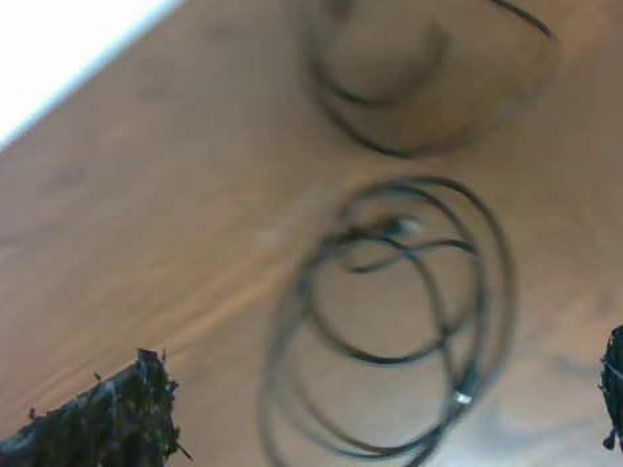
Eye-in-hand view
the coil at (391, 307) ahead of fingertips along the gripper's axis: 23.0 centimetres.
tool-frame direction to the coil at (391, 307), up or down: Down.
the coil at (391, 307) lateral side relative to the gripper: Right.
